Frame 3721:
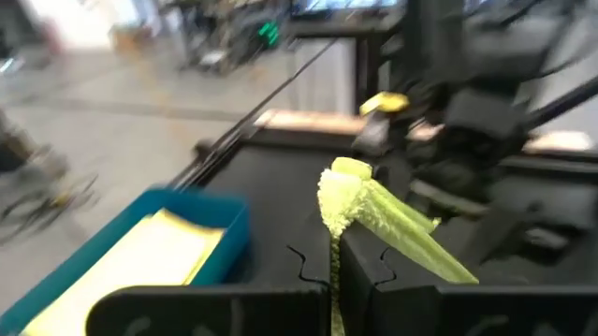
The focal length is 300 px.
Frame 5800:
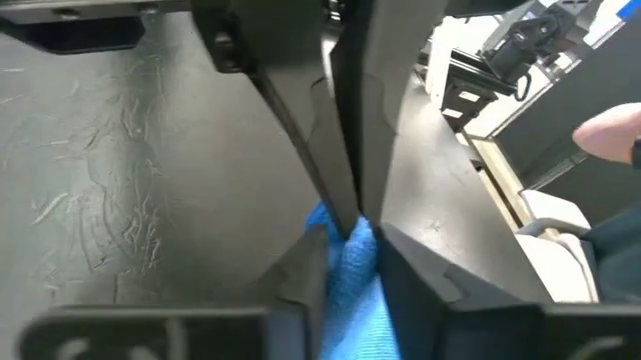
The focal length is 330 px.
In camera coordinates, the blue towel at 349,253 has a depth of 0.099 metres.
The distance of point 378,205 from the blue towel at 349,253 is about 0.018 metres.
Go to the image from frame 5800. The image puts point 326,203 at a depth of 0.101 metres.
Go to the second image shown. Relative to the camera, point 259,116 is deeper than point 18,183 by 0.109 metres.
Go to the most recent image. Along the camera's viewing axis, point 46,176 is 0.169 metres out.
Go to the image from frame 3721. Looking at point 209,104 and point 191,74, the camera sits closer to point 209,104.
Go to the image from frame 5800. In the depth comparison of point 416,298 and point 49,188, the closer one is point 416,298.
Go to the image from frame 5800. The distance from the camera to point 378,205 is 0.104 metres.
